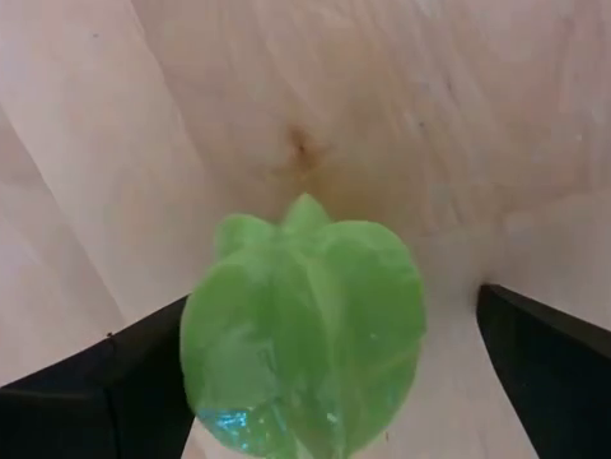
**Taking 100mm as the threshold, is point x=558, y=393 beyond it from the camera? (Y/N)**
N

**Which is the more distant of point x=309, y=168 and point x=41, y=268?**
point x=41, y=268

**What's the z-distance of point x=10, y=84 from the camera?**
107mm

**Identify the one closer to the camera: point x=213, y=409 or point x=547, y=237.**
point x=213, y=409

